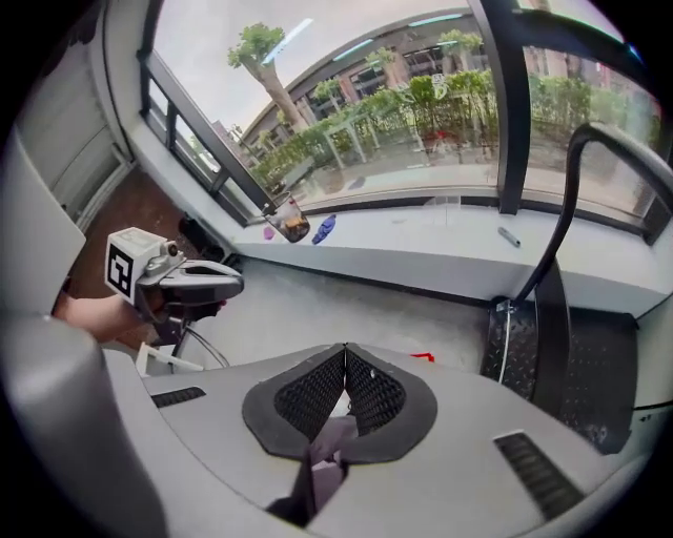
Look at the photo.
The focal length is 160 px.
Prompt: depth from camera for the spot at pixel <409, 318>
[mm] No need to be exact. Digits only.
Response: 779

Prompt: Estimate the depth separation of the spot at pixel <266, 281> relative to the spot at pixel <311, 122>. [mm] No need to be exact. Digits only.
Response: 961

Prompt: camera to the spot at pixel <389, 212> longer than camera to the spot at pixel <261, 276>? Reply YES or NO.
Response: NO

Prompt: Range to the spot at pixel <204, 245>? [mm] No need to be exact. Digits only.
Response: 1824

